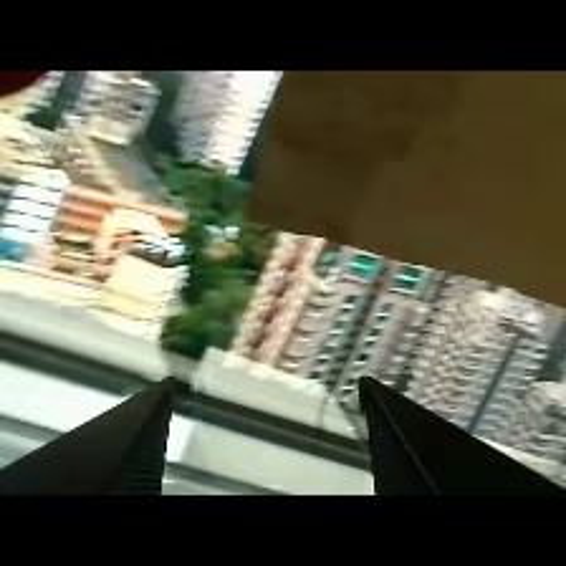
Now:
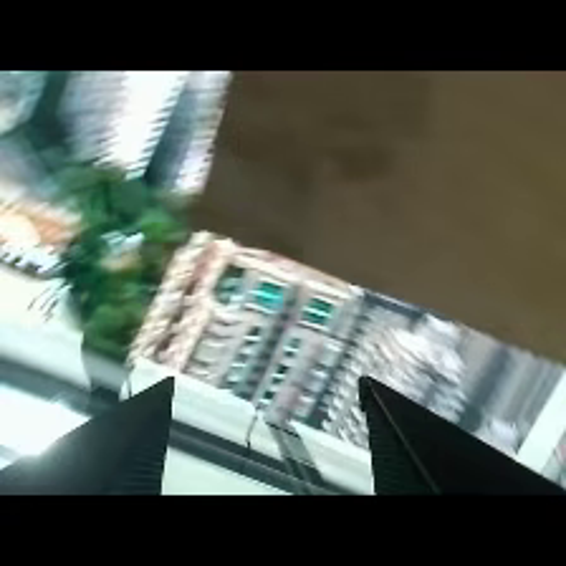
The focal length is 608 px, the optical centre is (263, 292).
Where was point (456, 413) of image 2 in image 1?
[540, 364]
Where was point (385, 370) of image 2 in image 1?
[467, 329]
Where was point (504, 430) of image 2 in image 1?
out of view
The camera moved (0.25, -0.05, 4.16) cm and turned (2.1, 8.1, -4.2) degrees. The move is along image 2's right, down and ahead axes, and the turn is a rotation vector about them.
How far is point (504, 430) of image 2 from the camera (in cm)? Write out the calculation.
Match in image 1: out of view, so can't triangulate
Depth by eye ≈ 32.3 cm
